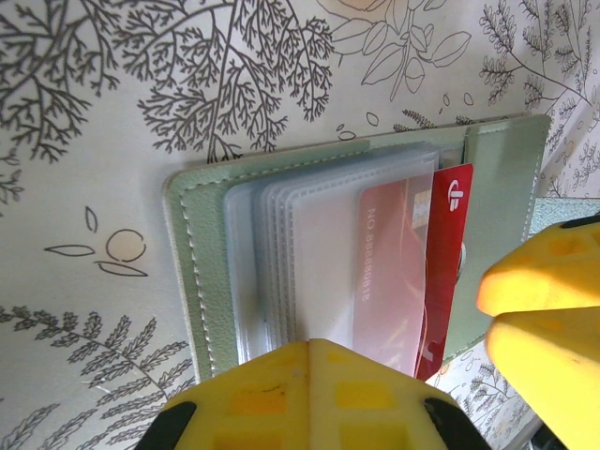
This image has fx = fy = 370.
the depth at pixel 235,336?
9.2 cm.

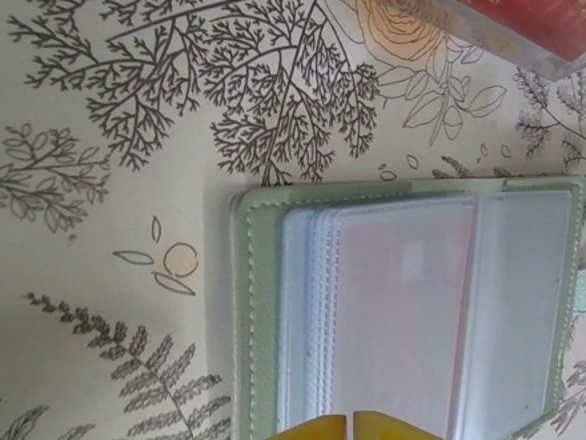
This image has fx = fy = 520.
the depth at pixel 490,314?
17.0 cm.

